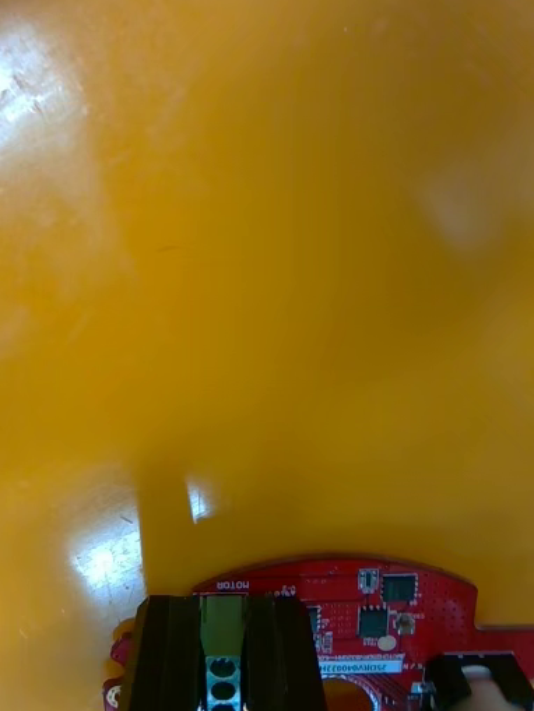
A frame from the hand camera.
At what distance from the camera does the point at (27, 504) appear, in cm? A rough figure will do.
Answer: 9
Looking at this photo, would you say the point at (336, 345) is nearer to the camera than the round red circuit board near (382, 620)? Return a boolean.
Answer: true
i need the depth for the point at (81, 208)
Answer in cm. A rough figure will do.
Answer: 7
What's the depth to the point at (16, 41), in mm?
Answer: 63
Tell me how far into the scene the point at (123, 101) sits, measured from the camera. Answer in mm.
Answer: 67
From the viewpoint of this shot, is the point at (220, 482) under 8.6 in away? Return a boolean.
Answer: true
